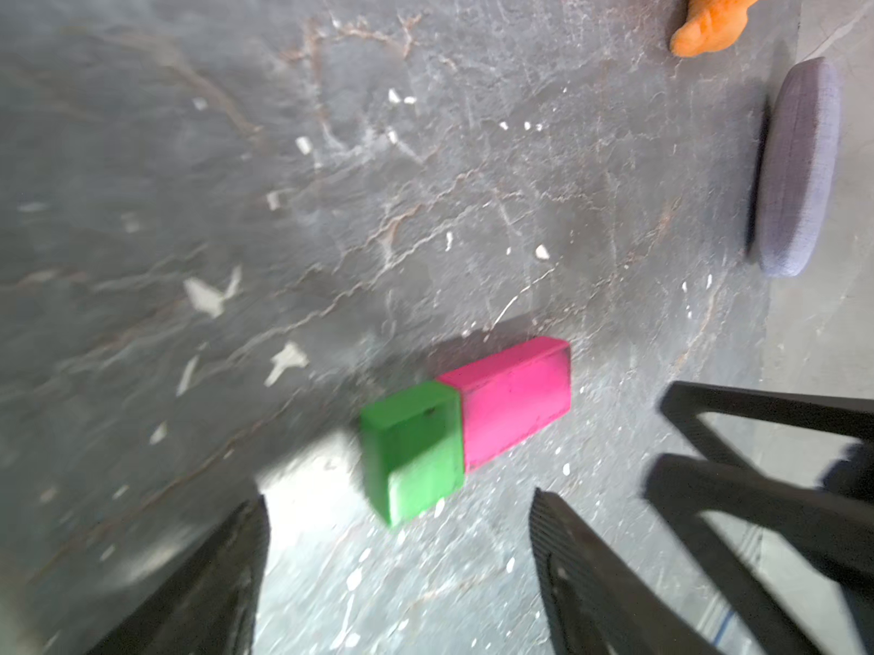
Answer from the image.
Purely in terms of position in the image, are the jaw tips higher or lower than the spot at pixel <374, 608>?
higher
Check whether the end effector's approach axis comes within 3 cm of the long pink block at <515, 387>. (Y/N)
N
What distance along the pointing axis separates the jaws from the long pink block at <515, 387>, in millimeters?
41 mm
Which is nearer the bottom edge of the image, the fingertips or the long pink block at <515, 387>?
the fingertips
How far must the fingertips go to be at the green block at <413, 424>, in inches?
0.9 in
